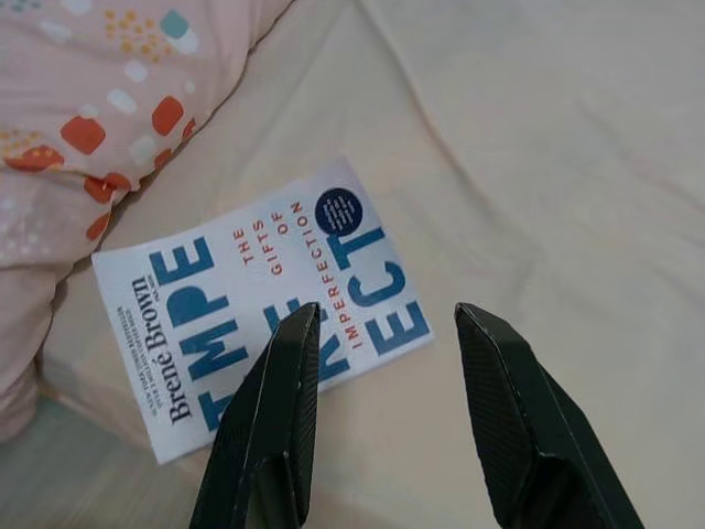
Does the book located at x=259, y=320 sit beyond the 50 centimeters mark from the camera?
Options: Yes | No
No
How far does the camera sit from point x=657, y=128?
Options: 42 centimeters | 18 centimeters | 64 centimeters | 28 centimeters
42 centimeters
How far does the camera sit from point x=496, y=90?
Options: 24 centimeters | 45 centimeters
45 centimeters
What's the camera depth reading for point x=531, y=69?
Options: 47 centimeters | 26 centimeters | 84 centimeters | 153 centimeters
47 centimeters
Which has the lower depth value, point x=133, y=360 or point x=122, y=144?
Options: point x=122, y=144 | point x=133, y=360
point x=133, y=360
